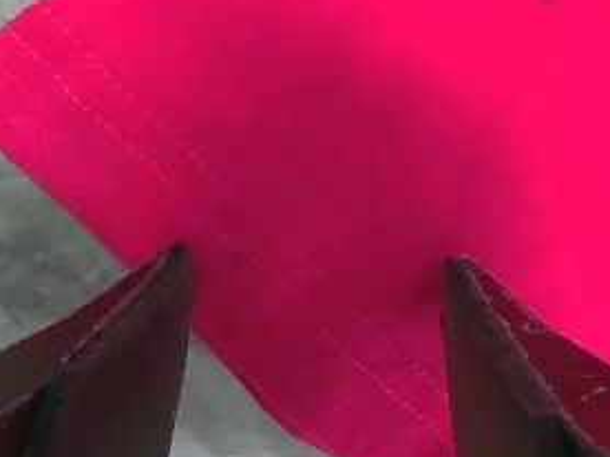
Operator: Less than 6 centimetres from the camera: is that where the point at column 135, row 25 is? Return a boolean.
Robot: false
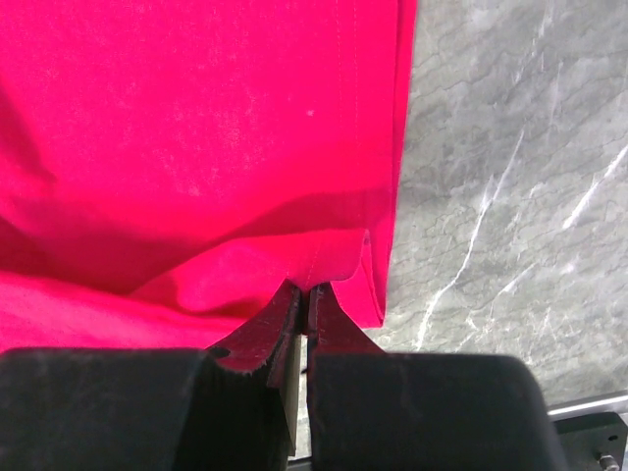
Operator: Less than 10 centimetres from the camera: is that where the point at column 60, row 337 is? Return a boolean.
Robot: false
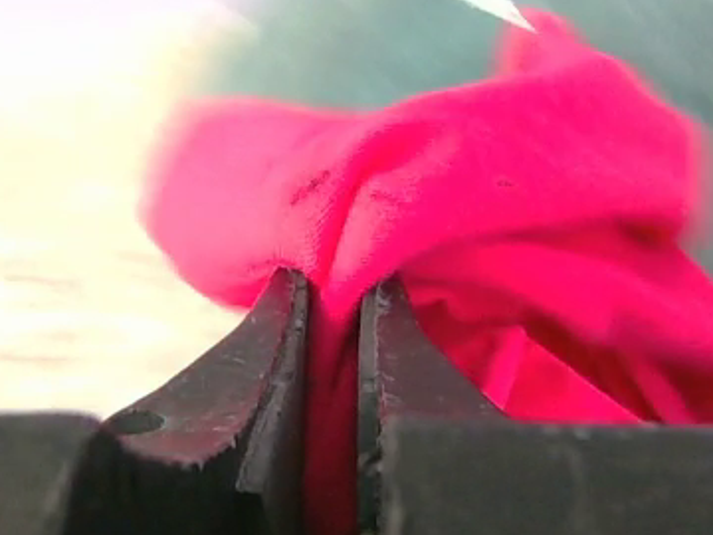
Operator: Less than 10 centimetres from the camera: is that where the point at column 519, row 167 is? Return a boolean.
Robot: false
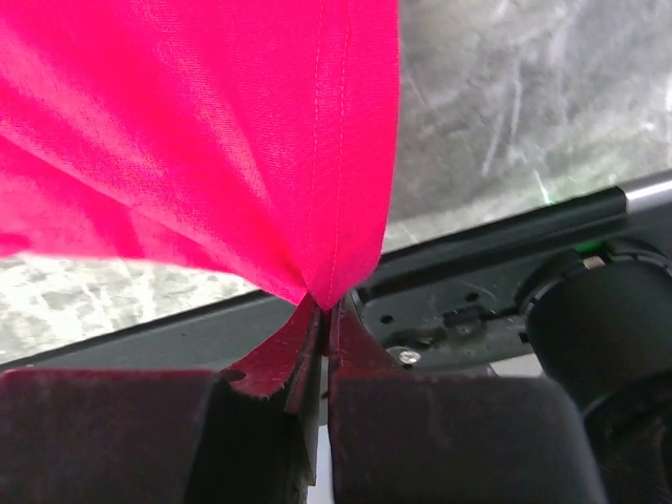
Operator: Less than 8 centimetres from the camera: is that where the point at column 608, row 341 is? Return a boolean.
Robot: false
